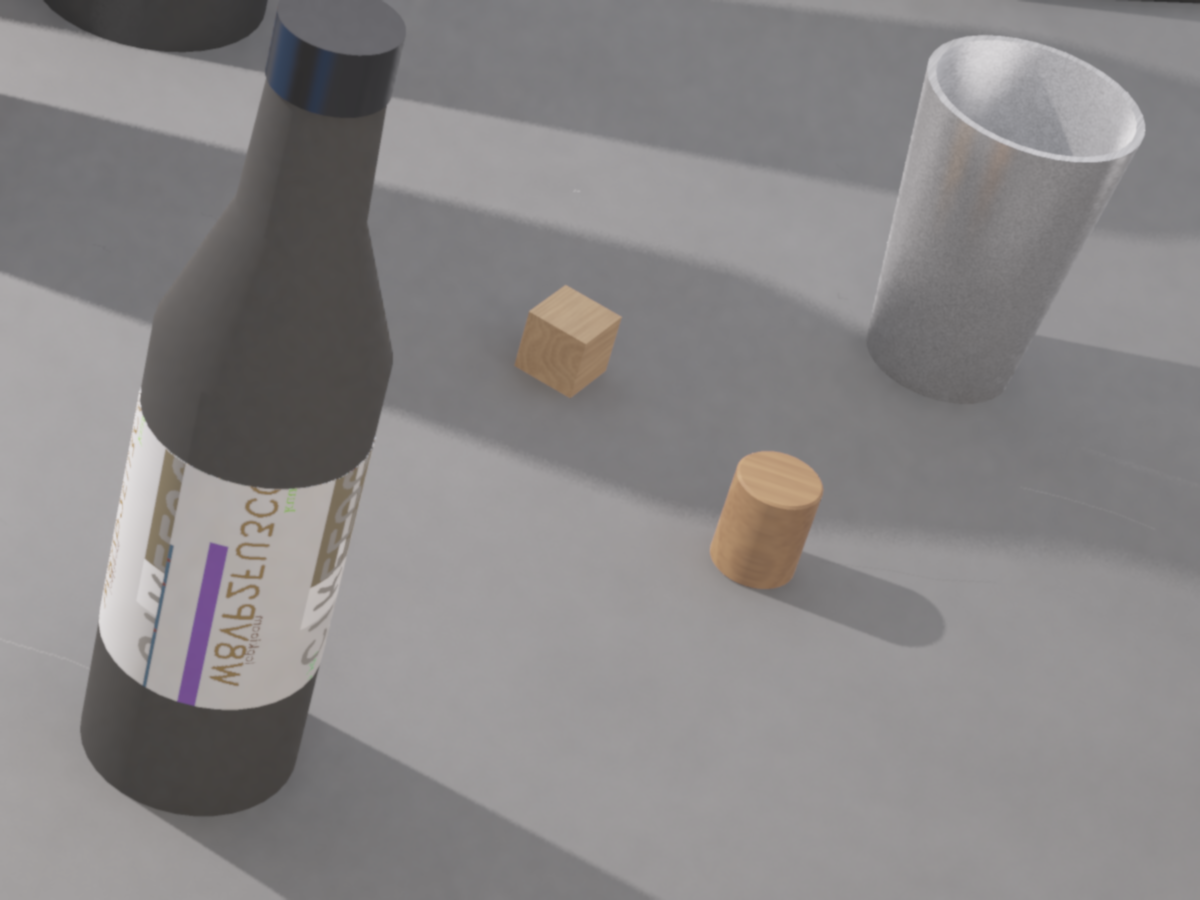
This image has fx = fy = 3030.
Is the bottle at pixel x=252, y=441 farther from the camera than the point at x=612, y=345, or is it the other way around?
A. the point at x=612, y=345
B. the bottle at pixel x=252, y=441

A.

Is the cup at pixel x=994, y=210 farther from the camera than the point at x=275, y=558, or is it the other way around?
A. the point at x=275, y=558
B. the cup at pixel x=994, y=210

B.

Is the point at x=118, y=655 farther from the camera than the cube at pixel x=567, y=341, or is it the other way around?
A. the cube at pixel x=567, y=341
B. the point at x=118, y=655

A.

Estimate how far from the lens the cylinder at pixel x=766, y=520 is.
A. 5612 mm
B. 1686 mm
C. 924 mm
D. 3076 mm

C.

